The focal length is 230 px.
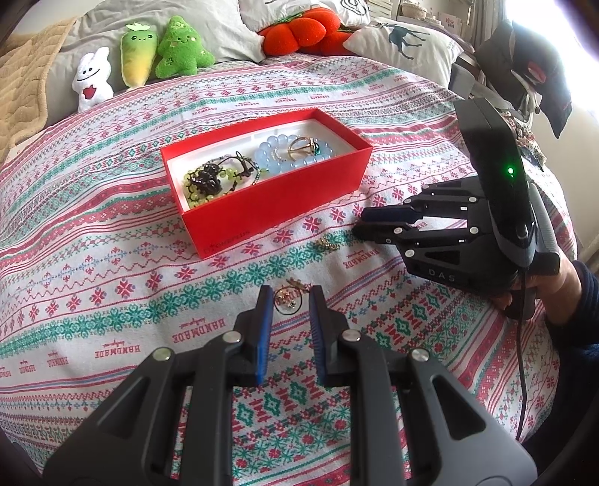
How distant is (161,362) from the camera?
6.0 centimetres

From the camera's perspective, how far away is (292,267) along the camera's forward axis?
0.18m

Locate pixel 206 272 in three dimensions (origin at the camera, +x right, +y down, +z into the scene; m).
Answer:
(-0.064, 0.029, 0.168)

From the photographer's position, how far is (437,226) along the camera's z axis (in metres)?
0.21

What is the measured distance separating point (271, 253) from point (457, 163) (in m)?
0.34

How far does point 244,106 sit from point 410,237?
0.32m

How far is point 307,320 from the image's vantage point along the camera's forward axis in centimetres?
15.4

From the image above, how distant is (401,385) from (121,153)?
0.35 metres

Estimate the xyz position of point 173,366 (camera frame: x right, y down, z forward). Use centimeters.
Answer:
(-3.9, 4.5, 6.2)

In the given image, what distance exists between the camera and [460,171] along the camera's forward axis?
0.918 ft

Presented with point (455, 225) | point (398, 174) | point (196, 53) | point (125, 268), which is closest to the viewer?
point (125, 268)

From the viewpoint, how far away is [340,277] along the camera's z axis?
0.17 metres

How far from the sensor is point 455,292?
0.506 feet

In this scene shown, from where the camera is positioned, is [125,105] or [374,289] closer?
[374,289]

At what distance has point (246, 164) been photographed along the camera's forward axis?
191 mm

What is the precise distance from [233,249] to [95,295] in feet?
0.43

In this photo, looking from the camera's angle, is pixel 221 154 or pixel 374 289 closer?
pixel 374 289

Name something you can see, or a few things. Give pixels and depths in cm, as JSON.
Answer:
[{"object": "red box", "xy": [269, 209], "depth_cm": 18.1}]
